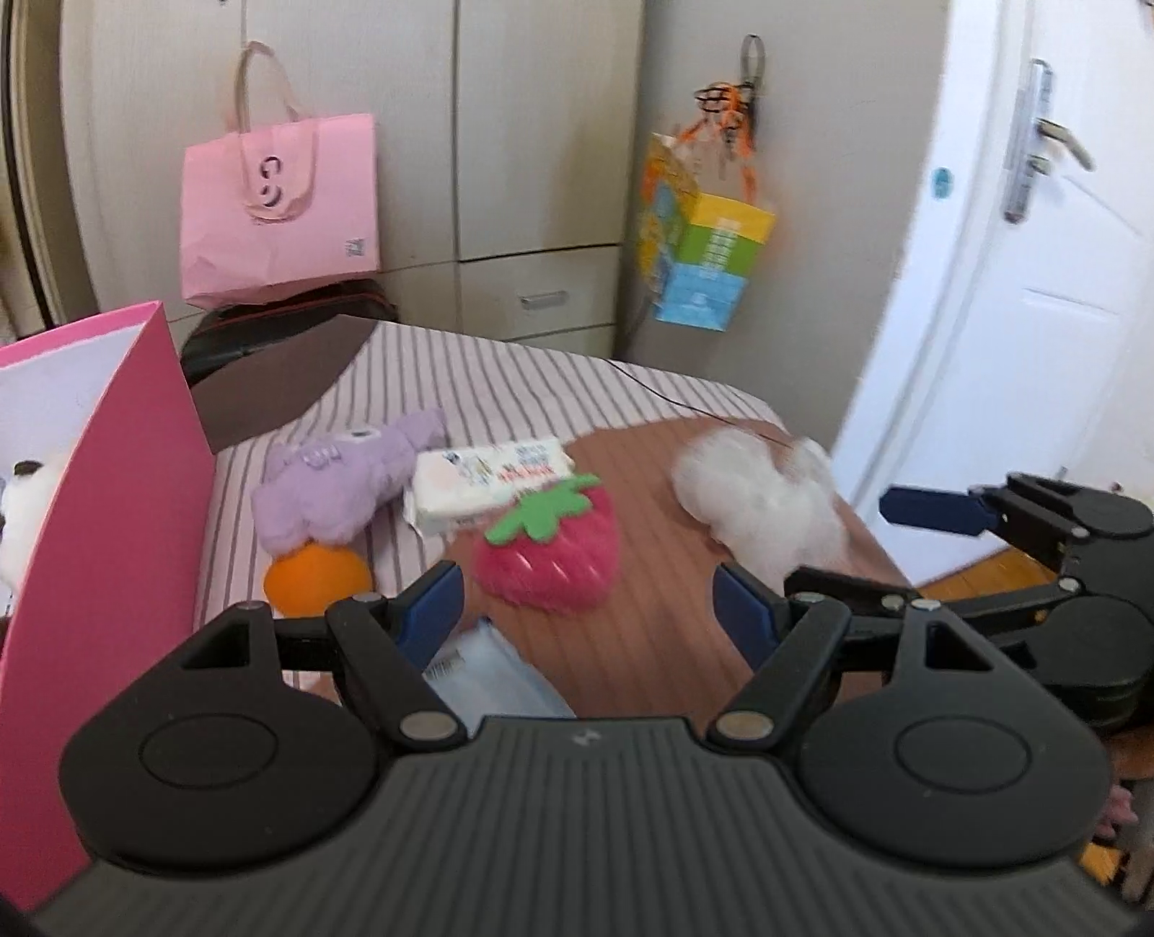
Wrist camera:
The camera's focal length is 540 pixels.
To grasp the pink plush strawberry at (550, 554), what opening width is needed? Answer: Around 59 millimeters
quick check: the striped cloth at (498, 391) or the purple plush toy at (322, 489) closer to cam? Answer: The purple plush toy
Estimate depth: the pink plush strawberry at (550, 554). Answer: Around 212 millimeters
